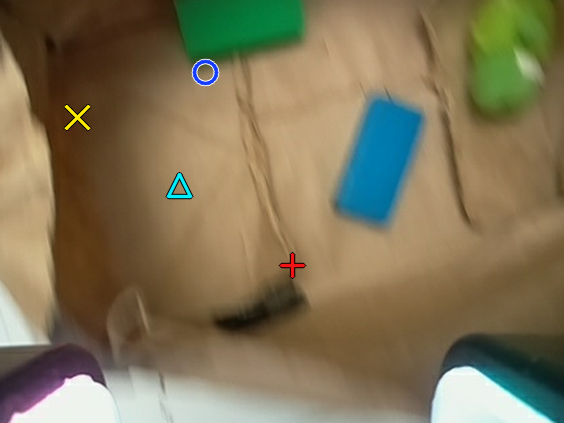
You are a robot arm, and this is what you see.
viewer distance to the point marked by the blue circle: 25.9 cm
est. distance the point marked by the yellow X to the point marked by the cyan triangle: 7.1 cm
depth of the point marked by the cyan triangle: 25.6 cm
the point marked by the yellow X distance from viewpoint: 24.8 cm
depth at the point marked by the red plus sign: 25.7 cm
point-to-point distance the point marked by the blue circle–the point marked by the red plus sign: 12.5 cm
